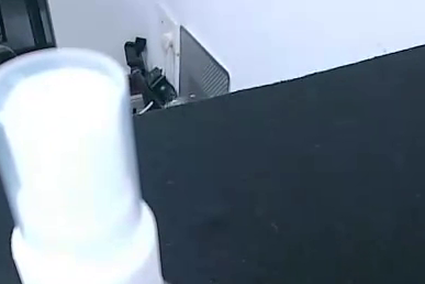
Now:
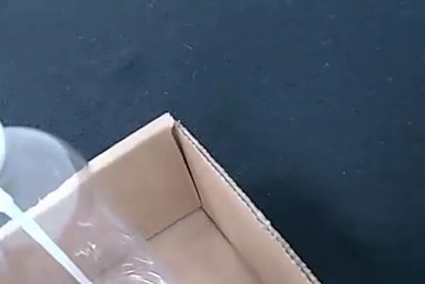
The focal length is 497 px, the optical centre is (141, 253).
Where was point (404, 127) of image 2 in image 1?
out of view
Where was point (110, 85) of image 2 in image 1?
[192, 235]
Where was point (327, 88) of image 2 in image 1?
out of view
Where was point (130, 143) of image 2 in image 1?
out of view
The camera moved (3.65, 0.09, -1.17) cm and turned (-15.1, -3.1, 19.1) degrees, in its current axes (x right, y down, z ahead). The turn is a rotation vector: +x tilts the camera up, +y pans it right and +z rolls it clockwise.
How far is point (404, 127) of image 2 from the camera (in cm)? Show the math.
Match in image 1: out of view, so can't triangulate
Depth ≈ 17.9 cm
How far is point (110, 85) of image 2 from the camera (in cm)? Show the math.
Match in image 1: (192, 235)
Lens distortion: small
With the camera's turn undone = (192, 235) rotated by (15.1, 3.1, -19.1) degrees = (190, 80)
Parallax in x = 190 - 110 = 80 px
Pixels from centre = 190 - 141 = 49 px
Depth = (focal length * move right - pixels from centre * move ahead) / parallax = (497 * 3.65 - 49 * (-1.17)) / 80 = (1814.05 - (-57.33)) / 80 = 1871.38 / 80 = 23.4 cm
